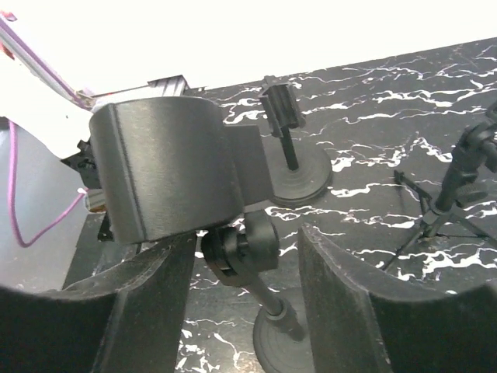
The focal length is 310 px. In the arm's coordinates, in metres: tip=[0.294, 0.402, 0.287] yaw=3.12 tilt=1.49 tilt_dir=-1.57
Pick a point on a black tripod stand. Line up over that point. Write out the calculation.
Black tripod stand: pixel (475, 149)
Going straight down, the gripper lands at: (245, 230)
Error right in the image ≈ 0.154 m
Error up in the image ≈ 0.083 m
Image right, in the arm's axes = (cos(yaw), sin(yaw)) = (cos(3.12), sin(3.12)) = (-1.000, 0.022)
Image up, in the arm's axes = (-sin(yaw), cos(yaw)) = (-0.022, -1.000)
Move = error right × image right + error up × image up = 0.154 × (-1.000, 0.022) + 0.083 × (-0.022, -1.000) = (-0.156, -0.080) m
Goal = tip + move = (0.294, 0.402) + (-0.156, -0.080) = (0.138, 0.322) m
Distance to move = √((-0.156)² + (-0.080)²) = 0.175 m
Lined up before moving (within 0.02 m)? 0.175 ≥ 0.02, so no
